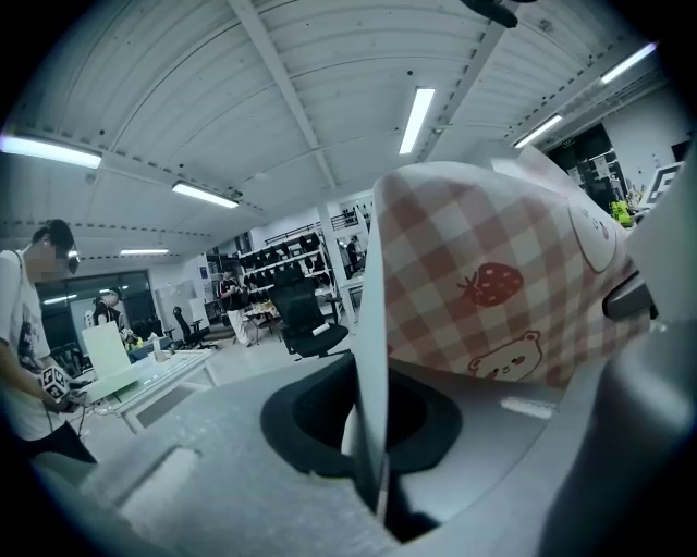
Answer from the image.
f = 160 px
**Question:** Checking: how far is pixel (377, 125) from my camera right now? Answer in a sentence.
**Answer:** Pixel (377, 125) is at a depth of 1.68 m.

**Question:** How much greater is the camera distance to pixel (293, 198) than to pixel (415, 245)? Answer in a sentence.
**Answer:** The depth offset of pixel (293, 198) relative to pixel (415, 245) is 2.94 m.

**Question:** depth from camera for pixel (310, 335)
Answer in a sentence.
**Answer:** In this image, the depth of pixel (310, 335) is roughly 1.38 m.

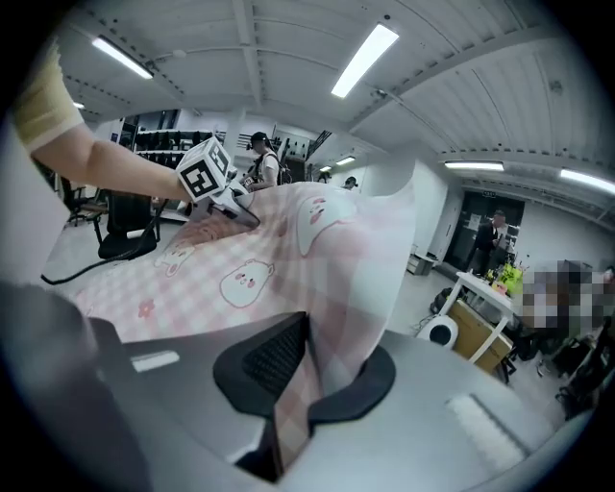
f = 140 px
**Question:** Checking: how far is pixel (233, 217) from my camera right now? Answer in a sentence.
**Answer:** Pixel (233, 217) is at a depth of 0.26 m.

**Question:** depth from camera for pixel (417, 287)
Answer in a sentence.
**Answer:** In this image, the depth of pixel (417, 287) is roughly 1.84 m.

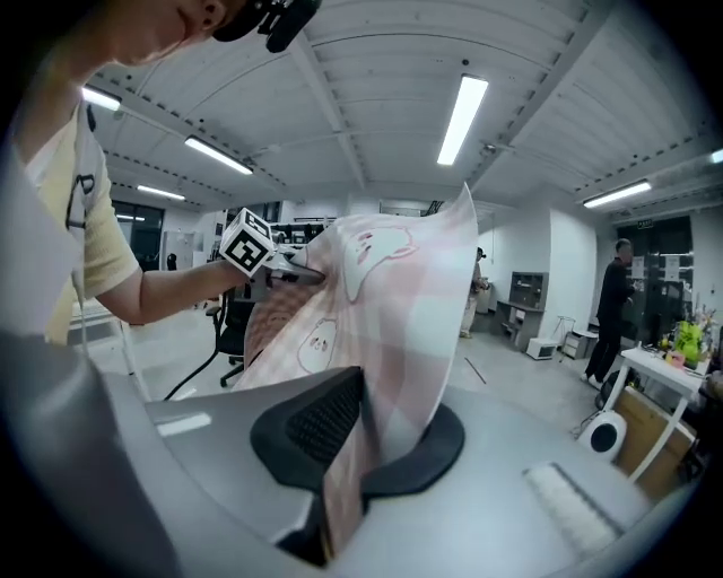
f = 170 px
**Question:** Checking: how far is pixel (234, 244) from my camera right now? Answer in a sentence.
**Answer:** Pixel (234, 244) is at a depth of 0.20 m.

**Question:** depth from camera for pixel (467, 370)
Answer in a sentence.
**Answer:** In this image, the depth of pixel (467, 370) is roughly 1.36 m.

